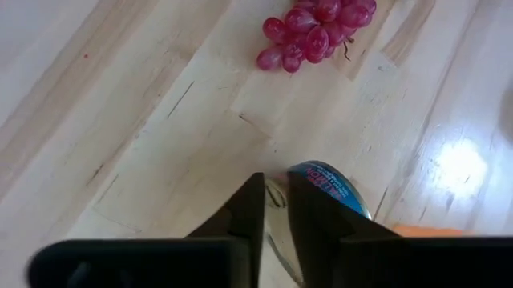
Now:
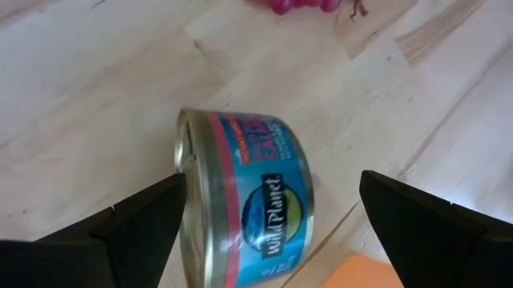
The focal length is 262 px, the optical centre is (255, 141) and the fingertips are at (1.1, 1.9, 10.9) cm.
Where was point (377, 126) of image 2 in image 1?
[385, 124]
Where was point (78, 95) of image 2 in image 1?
[179, 182]
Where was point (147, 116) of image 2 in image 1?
[226, 181]
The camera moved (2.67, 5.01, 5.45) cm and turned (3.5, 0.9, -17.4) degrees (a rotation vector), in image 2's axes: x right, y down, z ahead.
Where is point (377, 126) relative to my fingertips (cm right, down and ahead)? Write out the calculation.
Match in image 1: (385, 124)
Lens distortion: small
Without the rotation = (385, 124) rotated by (-3.5, -0.9, 17.4) degrees = (377, 179)
Shift in y = 179 - 126 = 53 px
Pixels from centre = 179 - 141 = 38 px
Depth = (focal length × move down - pixels from centre × move ahead) / shift = (262 × 5.01 - 38 × 5.45) / 53 = (1312.62 - 207.1) / 53 = 1105.52 / 53 = 20.9 cm
Right of the camera = (x - centre x) × depth / focal length = (377 - 255) × 20.9 / 262 = 9.7 cm
Down from the camera = (y - centre y) × depth / focal length = (126 - 141) × 20.9 / 262 = -1.2 cm
From the fingertips = (right, down, depth) - fingertips = (9.7, -1.2, 20.9) - (1.1, 1.9, 10.9) = (8.6, -3.1, 10.0) cm
Would closing now pinch that exact spot? no
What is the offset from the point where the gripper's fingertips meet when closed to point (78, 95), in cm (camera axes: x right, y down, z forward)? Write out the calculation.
Match in image 1: (179, 182)
Lens distortion: small
Without the rotation = (179, 182) rotated by (-3.5, -0.9, 17.4) degrees = (163, 173)
Shift in x = 163 - 78 = 85 px
Pixels from centre = 163 - 255 = -92 px
Depth = (focal length × move right - pixels from centre × move ahead) / shift = (262 × 2.67 - (-92) × 5.45) / 85 = (699.54 - (-501.4)) / 85 = 1200.94 / 85 = 14.1 cm
Right of the camera = (x - centre x) × depth / focal length = (78 - 255) × 14.1 / 262 = -9.5 cm
Down from the camera = (y - centre y) × depth / focal length = (95 - 141) × 14.1 / 262 = -2.5 cm
From the fingertips = (right, down, depth) - fingertips = (-9.5, -2.5, 14.1) - (1.1, 1.9, 10.9) = (-10.6, -4.4, 3.2) cm
Would closing now pinch that exact spot? no
